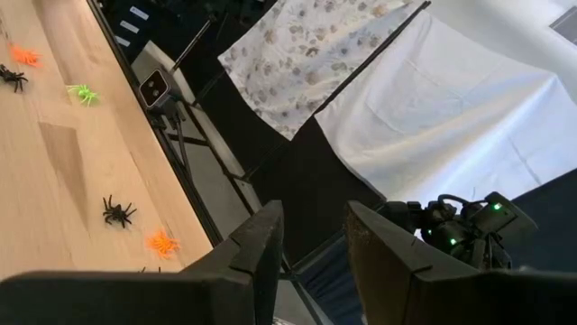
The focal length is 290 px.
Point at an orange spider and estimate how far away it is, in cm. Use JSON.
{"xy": [163, 244], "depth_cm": 28.0}
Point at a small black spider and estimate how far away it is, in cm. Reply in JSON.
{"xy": [114, 213], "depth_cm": 26.3}
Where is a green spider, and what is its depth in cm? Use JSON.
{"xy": [87, 95], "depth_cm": 33.7}
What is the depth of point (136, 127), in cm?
36.9
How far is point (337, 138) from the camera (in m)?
1.95
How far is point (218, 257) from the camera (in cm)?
6.4
